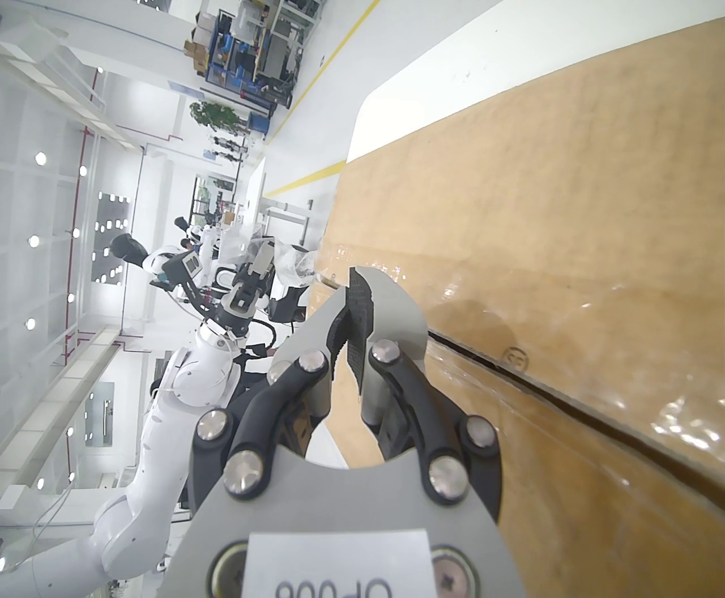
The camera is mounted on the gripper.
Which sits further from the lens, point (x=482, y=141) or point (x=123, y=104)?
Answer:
point (x=123, y=104)
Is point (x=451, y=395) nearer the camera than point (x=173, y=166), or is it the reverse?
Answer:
point (x=451, y=395)
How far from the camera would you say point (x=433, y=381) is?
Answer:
0.134 m
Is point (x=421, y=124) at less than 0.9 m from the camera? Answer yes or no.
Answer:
yes
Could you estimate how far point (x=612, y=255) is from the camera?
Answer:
0.074 m
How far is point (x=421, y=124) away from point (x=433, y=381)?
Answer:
0.422 m
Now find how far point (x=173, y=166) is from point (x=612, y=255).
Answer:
8.141 m
